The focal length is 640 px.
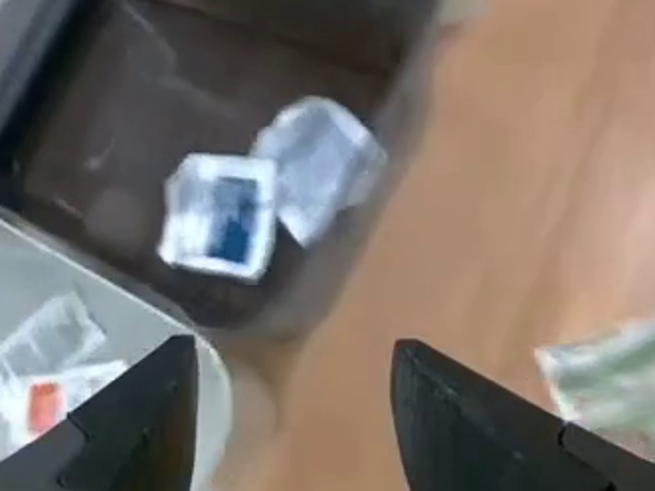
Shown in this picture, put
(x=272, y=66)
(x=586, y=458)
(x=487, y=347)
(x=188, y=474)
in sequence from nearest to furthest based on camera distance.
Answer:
(x=586, y=458) < (x=188, y=474) < (x=487, y=347) < (x=272, y=66)

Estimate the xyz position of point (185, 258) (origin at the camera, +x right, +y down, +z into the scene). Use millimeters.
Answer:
(-61, 5, 266)

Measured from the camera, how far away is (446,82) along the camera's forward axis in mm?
274

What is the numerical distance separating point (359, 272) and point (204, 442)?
4.16 inches

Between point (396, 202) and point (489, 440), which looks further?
point (396, 202)

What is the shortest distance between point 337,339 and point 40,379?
0.436ft

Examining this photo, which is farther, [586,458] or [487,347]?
[487,347]

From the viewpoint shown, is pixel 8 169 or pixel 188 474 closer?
pixel 188 474

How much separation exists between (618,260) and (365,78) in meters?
0.12

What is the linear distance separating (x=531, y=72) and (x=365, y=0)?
7.4cm

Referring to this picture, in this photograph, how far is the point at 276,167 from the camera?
26.7 centimetres

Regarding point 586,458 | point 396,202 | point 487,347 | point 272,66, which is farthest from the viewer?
point 272,66

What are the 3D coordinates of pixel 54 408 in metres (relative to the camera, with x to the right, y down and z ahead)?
(-0.118, 0.071, 0.263)

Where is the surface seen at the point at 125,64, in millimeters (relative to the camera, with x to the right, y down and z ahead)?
(-100, -90, 309)

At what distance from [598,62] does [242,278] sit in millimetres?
162

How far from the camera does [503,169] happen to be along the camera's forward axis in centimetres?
25.9

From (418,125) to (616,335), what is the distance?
10.8cm

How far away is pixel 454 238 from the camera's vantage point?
25.6cm

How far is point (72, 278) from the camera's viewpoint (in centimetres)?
28.1

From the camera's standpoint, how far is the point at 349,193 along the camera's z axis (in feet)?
0.87

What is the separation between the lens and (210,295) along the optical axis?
0.866 feet

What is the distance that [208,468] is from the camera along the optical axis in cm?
17.2

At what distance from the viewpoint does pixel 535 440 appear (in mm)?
74
